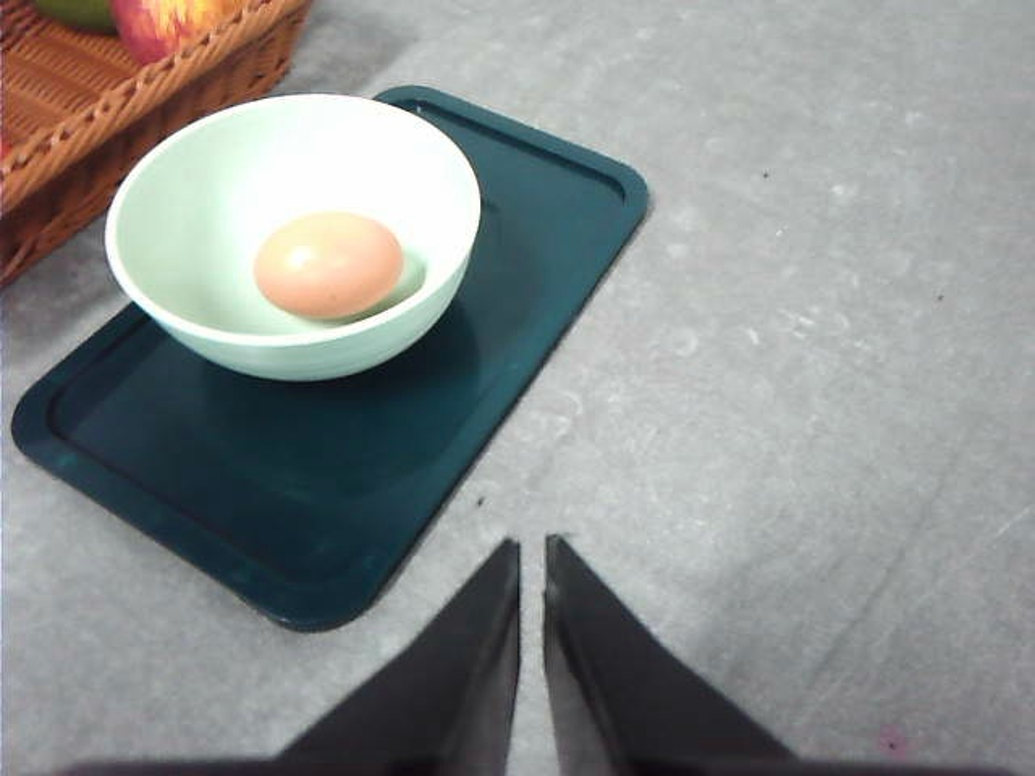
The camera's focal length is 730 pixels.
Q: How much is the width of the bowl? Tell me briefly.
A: Best guess: 12.7 cm.
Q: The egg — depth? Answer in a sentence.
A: The egg sits about 28.2 cm away.
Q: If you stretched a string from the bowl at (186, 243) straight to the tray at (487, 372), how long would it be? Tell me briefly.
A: Just about 13.0 cm.
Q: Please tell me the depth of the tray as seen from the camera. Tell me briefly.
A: 30.7 cm.
